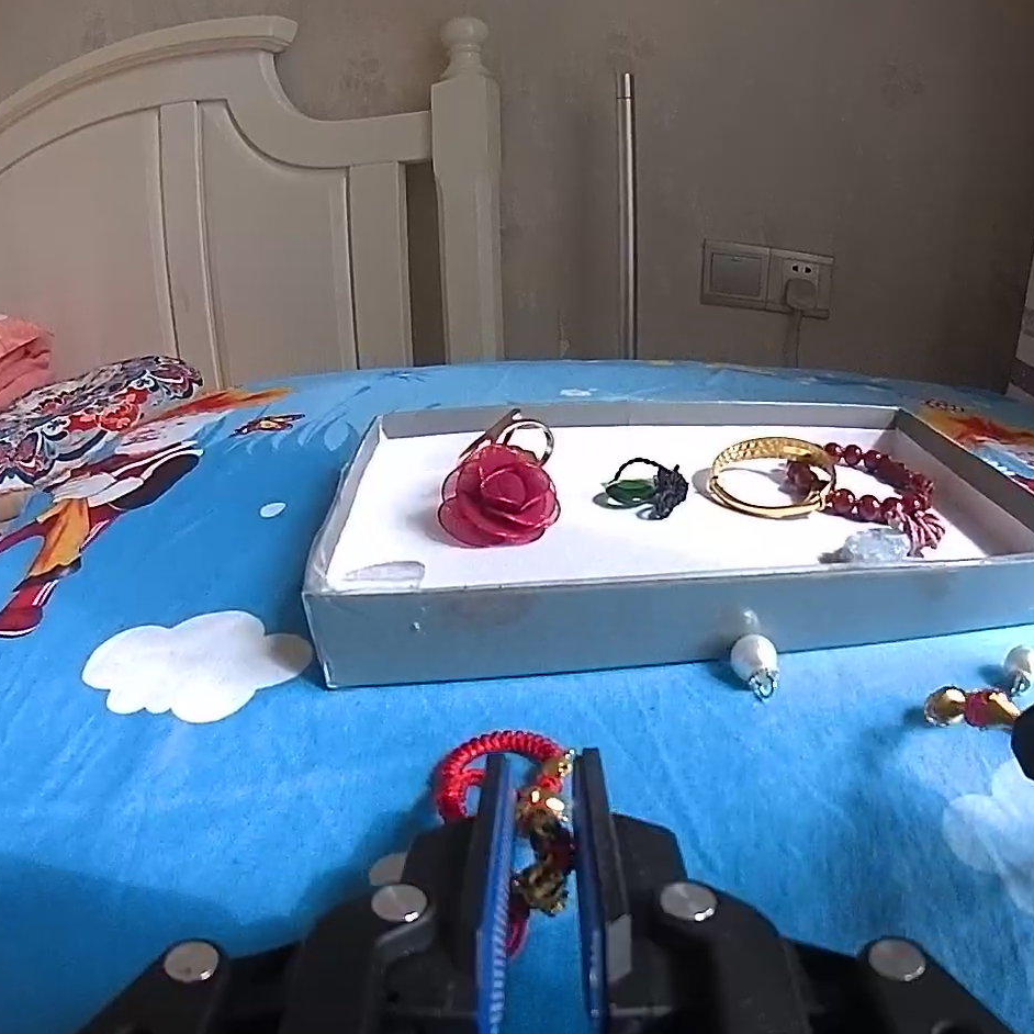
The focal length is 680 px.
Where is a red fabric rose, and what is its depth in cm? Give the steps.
Pixel: (501, 496)
Endpoints: (442, 495), (555, 495)
Size in the image = 555 - 442 = 113 px
Real size ≈ 4.4 cm
Distance from the camera = focal length · real size / size in the image = 680 · 4.4 / 113 = 26.5 cm
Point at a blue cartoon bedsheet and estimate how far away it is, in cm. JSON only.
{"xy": [104, 759], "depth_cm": 16.6}
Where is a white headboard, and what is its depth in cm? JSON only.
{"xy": [153, 199], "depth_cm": 76.2}
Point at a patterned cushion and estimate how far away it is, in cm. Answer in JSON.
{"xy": [43, 437], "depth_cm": 54.0}
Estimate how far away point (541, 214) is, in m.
0.775
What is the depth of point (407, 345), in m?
0.852
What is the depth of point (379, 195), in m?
0.743
